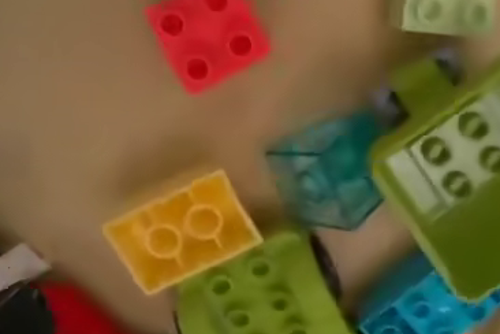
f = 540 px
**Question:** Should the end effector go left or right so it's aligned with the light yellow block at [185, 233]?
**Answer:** left

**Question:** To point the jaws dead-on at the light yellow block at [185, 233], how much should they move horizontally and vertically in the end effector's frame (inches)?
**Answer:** left by 1.7 and down by 1.9

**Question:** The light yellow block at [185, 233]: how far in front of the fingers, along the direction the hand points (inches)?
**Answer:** 3.3

